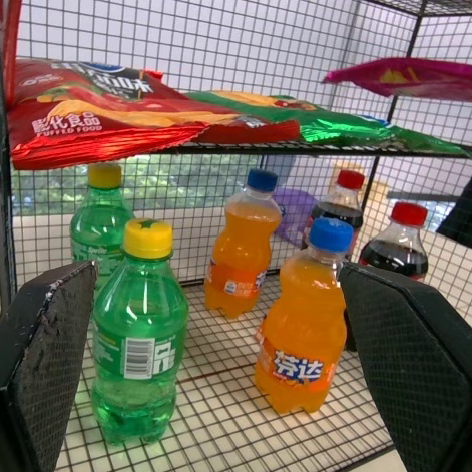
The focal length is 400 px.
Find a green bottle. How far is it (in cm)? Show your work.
Pixel: (140, 313)
Edge pixels: (94, 331), (184, 332)
Apparent size = sqrt((184 - 94)^2 + (332 - 331)^2) = 90 px
Physical size ≈ 5.5 cm
Distance from the camera = focal length * physical size / apparent size = 400 * 5.5 / 90 = 24.4 cm
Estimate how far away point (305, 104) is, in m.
0.356
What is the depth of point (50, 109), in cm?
17.3
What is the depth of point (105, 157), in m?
0.165
